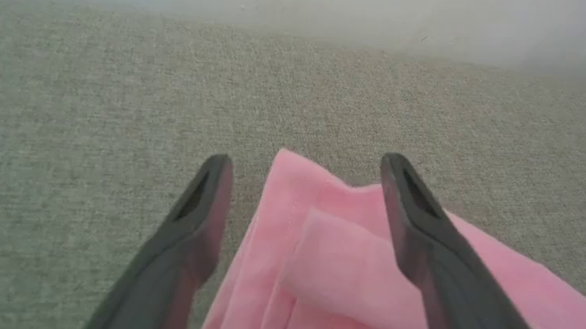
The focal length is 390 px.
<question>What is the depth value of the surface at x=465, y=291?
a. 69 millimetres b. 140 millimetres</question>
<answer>a. 69 millimetres</answer>
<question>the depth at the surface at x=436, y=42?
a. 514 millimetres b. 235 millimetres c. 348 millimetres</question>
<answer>c. 348 millimetres</answer>
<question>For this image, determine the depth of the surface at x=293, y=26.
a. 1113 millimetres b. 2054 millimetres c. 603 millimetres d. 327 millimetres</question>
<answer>d. 327 millimetres</answer>
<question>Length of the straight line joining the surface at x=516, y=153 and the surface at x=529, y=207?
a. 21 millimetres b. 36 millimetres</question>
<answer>b. 36 millimetres</answer>
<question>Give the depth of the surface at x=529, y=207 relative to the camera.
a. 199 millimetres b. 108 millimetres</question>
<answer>a. 199 millimetres</answer>
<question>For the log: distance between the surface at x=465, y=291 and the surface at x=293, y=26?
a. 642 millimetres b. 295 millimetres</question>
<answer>b. 295 millimetres</answer>
